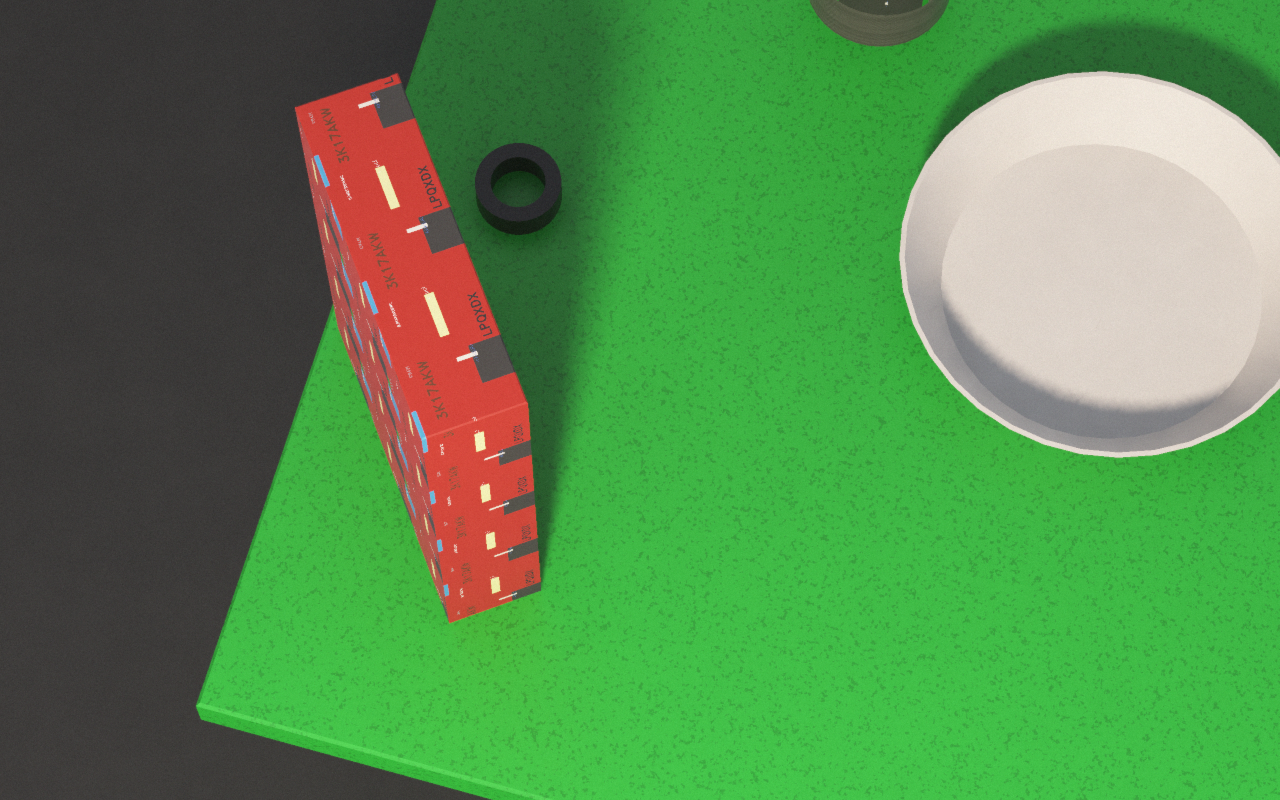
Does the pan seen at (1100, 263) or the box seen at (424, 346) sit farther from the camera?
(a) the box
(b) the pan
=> b
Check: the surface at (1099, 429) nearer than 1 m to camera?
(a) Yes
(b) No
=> b
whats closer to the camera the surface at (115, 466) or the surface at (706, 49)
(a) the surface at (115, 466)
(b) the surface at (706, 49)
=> b
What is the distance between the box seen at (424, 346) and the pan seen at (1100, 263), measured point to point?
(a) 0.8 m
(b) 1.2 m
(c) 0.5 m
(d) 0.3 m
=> c
